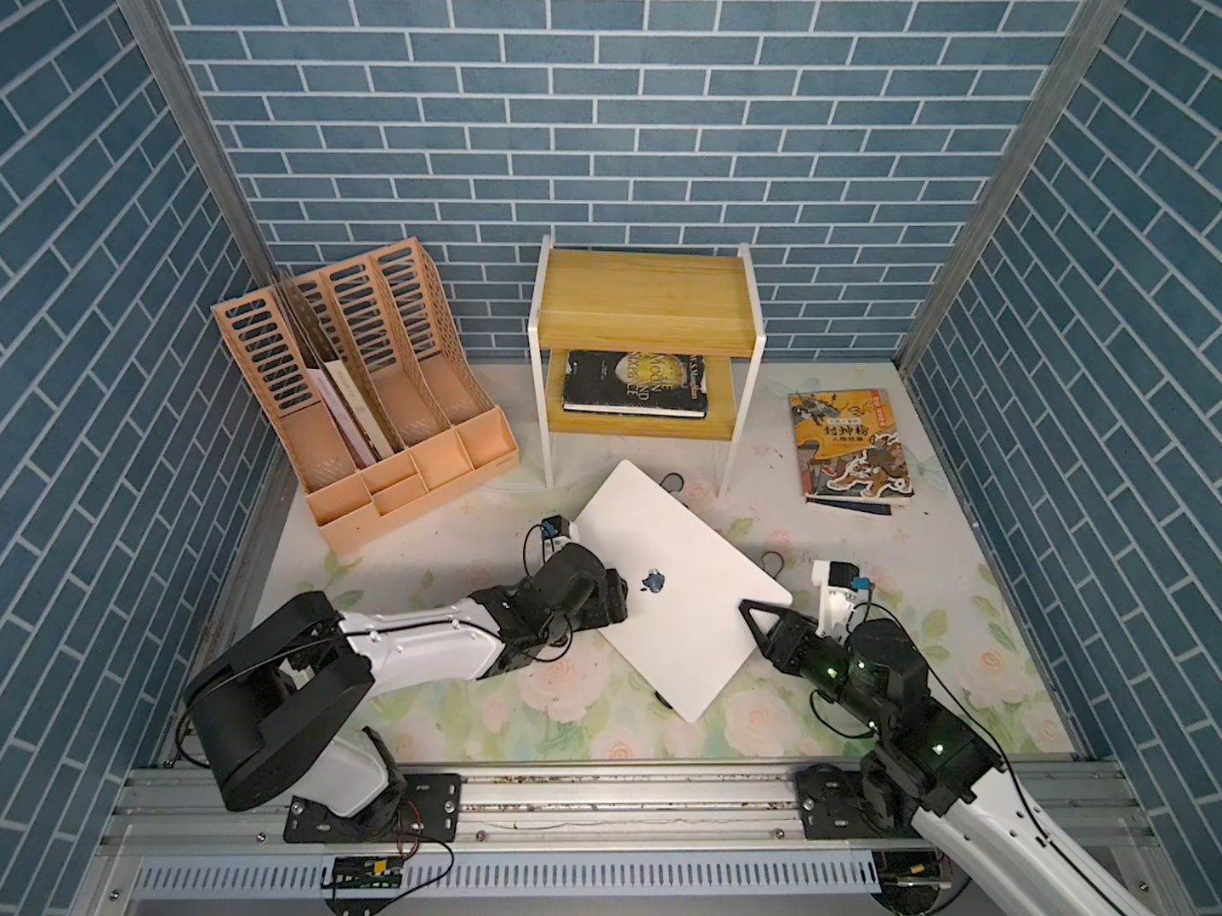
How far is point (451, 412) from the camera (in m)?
1.155
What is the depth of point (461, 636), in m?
0.581
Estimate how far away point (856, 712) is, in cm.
67.1
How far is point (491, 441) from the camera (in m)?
1.054
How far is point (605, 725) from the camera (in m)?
0.814
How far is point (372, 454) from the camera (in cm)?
95.4
